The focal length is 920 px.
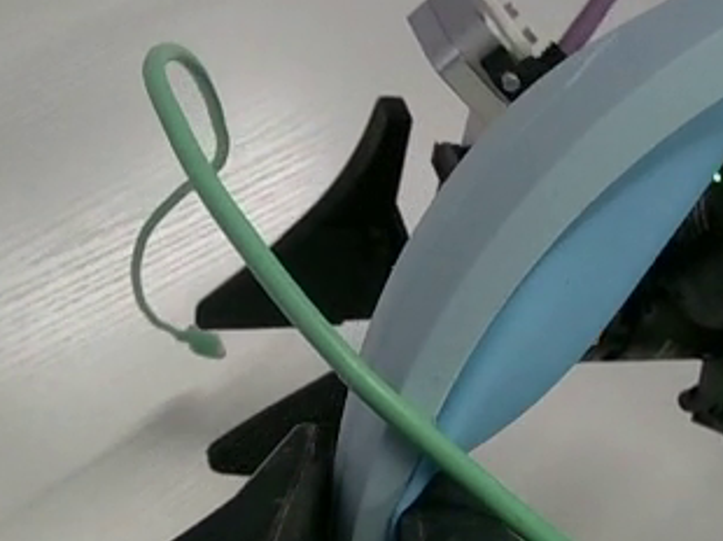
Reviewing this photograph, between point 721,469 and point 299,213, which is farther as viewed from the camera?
point 721,469

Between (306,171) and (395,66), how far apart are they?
98 mm

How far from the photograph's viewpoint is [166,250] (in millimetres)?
502

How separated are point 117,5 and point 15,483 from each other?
27.1cm

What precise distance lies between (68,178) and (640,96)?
1.414 ft

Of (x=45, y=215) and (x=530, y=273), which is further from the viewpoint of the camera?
(x=45, y=215)

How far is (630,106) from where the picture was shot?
0.109m

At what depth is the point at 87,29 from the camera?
1.717 feet

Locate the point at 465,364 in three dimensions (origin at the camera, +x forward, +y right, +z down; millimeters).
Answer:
(112, 13, 12)

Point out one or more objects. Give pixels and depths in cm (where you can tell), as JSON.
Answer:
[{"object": "curved headband", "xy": [581, 192], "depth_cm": 10.9}, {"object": "thin pale green cord", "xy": [332, 348]}]

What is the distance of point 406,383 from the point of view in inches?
4.36

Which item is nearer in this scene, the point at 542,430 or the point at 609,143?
the point at 609,143

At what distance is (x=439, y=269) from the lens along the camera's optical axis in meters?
0.114

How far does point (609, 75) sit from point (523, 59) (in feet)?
0.557

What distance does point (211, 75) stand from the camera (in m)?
0.541

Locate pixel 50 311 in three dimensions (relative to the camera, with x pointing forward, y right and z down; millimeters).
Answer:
(472, -159, 21)

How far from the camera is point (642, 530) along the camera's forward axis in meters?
0.554

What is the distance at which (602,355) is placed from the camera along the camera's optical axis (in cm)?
35.7
